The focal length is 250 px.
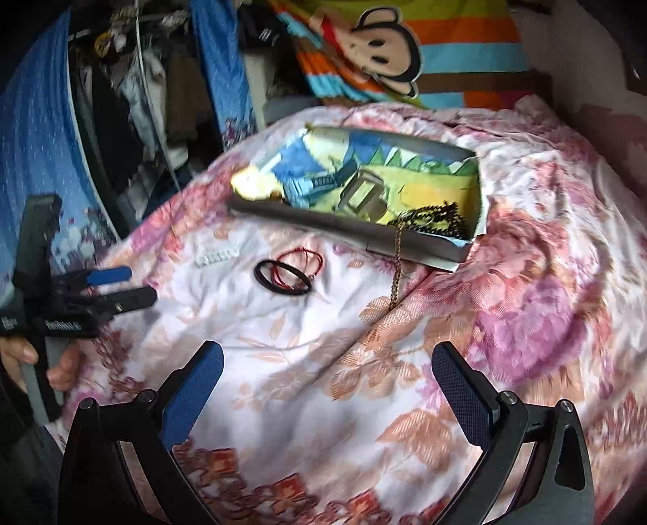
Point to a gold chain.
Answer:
[397,262]

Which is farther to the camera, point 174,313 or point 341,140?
point 341,140

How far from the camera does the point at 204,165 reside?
3.896ft

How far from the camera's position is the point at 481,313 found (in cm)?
16.9

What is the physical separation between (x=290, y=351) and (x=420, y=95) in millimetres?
1600

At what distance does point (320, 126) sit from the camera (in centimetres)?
45.1

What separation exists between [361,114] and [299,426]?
76.2 cm

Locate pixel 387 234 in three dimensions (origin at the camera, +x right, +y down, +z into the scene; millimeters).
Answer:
(68, -42, 264)

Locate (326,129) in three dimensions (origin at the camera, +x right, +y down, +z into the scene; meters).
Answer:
(0.004, -0.294, 0.449)

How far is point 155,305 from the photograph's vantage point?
0.23 metres

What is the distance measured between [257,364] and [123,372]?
126mm

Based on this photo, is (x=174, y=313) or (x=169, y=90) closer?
(x=174, y=313)

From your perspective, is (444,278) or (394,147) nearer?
(444,278)

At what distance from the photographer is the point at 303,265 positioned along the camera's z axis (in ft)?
0.90

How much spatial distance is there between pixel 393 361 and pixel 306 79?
1.46 meters

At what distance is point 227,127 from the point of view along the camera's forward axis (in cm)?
98.0

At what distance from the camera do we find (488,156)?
1.677 ft

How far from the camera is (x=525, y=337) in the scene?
0.15 meters
